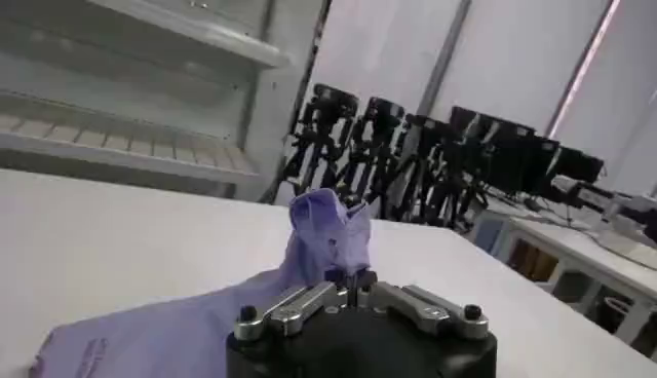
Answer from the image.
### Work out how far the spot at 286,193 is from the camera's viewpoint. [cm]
147.1cm.

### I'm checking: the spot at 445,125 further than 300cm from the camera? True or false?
False.

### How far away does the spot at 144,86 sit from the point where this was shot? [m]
1.146m.

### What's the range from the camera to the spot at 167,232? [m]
0.457m.

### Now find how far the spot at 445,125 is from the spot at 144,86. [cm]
117.4cm.

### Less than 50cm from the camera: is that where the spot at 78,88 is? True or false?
False.

